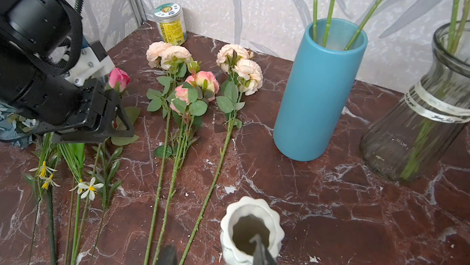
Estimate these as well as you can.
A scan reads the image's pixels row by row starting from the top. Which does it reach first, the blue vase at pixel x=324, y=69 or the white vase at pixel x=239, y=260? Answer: The blue vase
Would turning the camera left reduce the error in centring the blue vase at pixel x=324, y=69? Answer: No
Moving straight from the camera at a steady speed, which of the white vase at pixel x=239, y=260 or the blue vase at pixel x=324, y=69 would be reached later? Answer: The blue vase
